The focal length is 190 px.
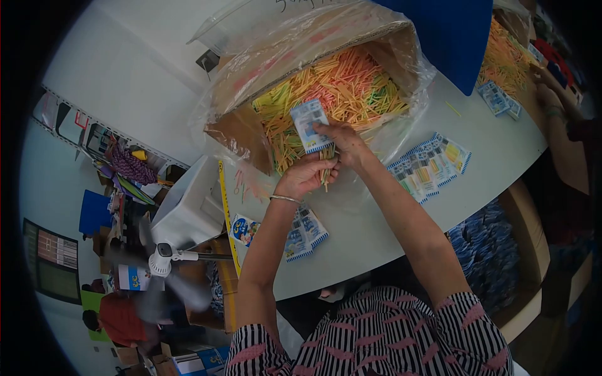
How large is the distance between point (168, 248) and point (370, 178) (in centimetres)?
59.3

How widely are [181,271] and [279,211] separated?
1.05 metres

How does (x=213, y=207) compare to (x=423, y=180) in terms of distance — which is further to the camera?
(x=213, y=207)

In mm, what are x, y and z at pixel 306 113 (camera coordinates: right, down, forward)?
(-16, -167, 364)

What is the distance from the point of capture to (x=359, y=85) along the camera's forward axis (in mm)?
413

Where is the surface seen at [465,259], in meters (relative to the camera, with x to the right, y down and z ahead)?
(0.458, 0.192, 0.428)

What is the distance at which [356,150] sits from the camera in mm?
314

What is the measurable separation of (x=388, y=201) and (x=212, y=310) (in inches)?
49.61

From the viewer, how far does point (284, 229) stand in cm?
35.6

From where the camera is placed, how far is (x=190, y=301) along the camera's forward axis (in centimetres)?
48.6

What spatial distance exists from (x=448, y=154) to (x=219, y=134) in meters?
0.47

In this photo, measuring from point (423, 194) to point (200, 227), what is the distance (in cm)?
77.9

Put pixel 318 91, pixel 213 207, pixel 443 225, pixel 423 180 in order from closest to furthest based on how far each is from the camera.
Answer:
pixel 423 180, pixel 318 91, pixel 443 225, pixel 213 207

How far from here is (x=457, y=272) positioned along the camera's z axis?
201 mm

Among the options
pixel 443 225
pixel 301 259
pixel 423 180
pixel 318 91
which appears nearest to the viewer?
pixel 423 180

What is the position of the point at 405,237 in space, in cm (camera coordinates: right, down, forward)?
(14.4, 6.5, 27.6)

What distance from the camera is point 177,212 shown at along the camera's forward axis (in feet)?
2.13

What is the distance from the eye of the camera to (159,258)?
41.5 centimetres

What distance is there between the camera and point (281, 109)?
49.5 centimetres

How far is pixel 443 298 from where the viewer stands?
0.589 ft

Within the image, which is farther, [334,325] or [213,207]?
[213,207]

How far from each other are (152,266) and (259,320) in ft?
1.57
